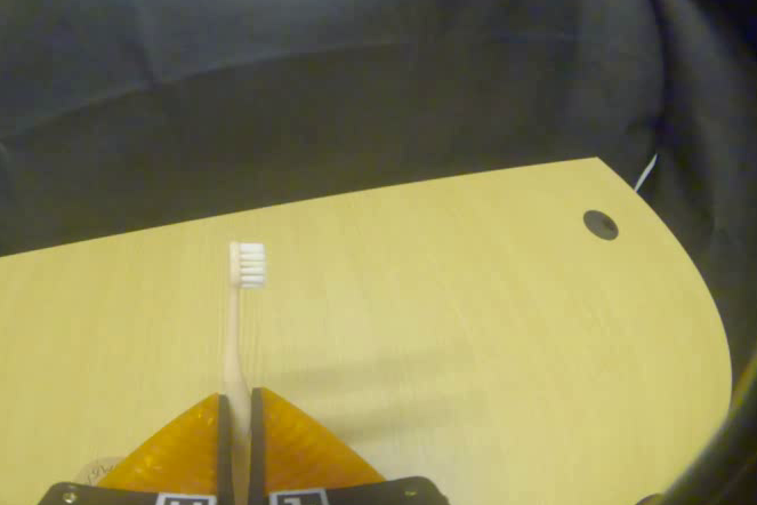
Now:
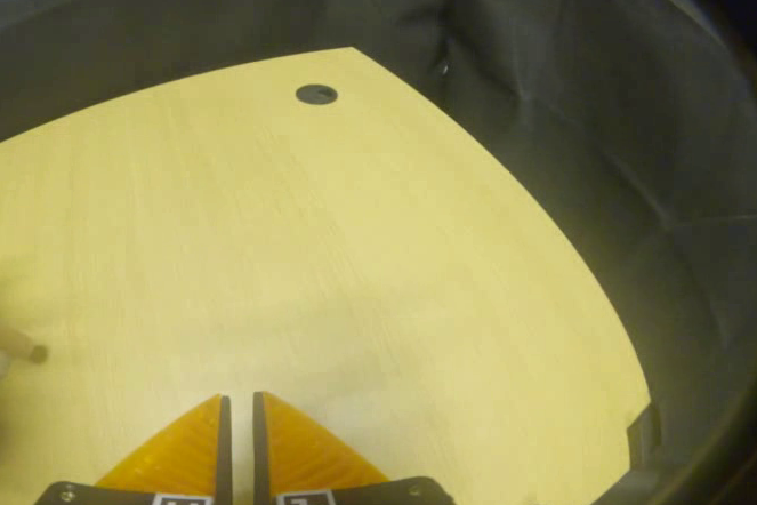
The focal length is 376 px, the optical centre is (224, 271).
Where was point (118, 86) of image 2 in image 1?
[385, 169]
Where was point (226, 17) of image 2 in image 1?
[504, 107]
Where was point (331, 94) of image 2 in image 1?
[613, 227]
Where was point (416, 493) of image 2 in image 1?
on the gripper
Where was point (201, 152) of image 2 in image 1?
[532, 293]
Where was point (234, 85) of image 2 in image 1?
[522, 196]
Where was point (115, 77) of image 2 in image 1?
[385, 157]
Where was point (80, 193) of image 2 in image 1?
[403, 331]
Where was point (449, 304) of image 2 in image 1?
out of view
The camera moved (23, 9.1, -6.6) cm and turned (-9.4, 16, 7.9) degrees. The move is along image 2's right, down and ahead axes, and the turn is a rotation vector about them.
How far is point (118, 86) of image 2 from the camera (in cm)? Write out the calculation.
In image 1: (385, 169)
Lens distortion: too large to triangulate
Depth ≈ 52.7 cm
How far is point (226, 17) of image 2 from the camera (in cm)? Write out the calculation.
In image 1: (504, 107)
Lens distortion: too large to triangulate
Depth ≈ 46.5 cm
